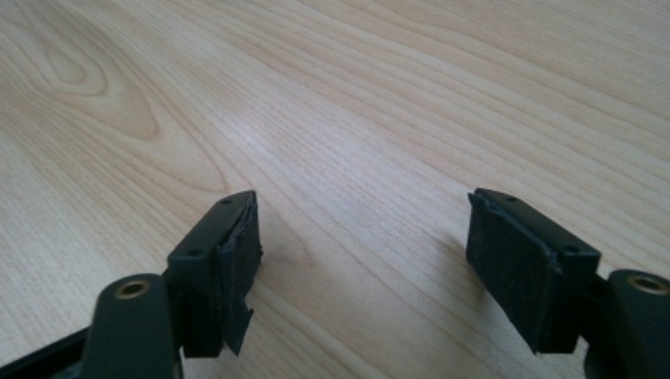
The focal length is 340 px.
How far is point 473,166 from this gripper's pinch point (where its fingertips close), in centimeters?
4.5

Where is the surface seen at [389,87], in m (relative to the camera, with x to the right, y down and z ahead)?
(0.023, -0.042, 0.143)

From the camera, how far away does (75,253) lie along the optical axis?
0.348 ft

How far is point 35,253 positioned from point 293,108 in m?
0.098

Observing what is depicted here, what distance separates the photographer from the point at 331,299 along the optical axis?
9.9 centimetres

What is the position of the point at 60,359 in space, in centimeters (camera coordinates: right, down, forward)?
(-4.5, 2.8, 5.6)

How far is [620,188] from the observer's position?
11.8 centimetres

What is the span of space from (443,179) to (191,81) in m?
0.111

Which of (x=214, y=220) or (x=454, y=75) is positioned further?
(x=454, y=75)

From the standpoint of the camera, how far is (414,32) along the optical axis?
16.3 cm

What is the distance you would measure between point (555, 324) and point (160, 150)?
0.129m

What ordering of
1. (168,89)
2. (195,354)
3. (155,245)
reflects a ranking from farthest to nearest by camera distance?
(168,89), (155,245), (195,354)

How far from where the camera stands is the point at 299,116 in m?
0.135

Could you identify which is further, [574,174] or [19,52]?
[19,52]

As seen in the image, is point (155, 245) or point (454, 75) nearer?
point (155, 245)

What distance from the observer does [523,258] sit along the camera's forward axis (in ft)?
0.224

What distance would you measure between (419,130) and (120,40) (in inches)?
5.69

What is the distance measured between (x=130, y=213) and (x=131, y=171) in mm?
18

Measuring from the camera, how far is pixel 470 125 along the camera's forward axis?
133mm

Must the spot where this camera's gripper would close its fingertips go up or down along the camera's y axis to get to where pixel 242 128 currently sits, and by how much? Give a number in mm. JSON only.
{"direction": "up", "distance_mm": 30}

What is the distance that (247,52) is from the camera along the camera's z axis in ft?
0.509

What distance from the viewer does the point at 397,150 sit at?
0.414ft

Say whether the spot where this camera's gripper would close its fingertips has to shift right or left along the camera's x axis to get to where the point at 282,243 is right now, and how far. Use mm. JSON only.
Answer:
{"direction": "left", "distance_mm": 25}

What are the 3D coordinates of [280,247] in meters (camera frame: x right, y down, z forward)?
(-0.017, 0.018, 0.107)

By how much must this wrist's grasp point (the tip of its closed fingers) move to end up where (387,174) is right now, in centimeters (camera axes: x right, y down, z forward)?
(1.0, -1.2, 0.9)

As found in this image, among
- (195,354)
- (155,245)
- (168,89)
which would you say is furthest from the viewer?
(168,89)
